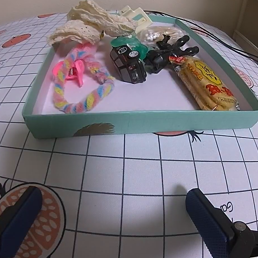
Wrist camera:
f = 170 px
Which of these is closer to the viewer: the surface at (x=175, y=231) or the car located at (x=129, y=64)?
The surface at (x=175, y=231).
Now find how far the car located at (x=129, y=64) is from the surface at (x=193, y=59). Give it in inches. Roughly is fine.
Approximately 3 in.
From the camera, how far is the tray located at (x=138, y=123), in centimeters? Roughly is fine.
Approximately 13 cm.
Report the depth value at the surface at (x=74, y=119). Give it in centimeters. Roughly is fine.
Approximately 12 cm.
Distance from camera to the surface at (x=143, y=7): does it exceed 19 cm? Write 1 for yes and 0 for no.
1
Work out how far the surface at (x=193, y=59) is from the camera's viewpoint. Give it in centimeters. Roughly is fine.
Approximately 19 cm.
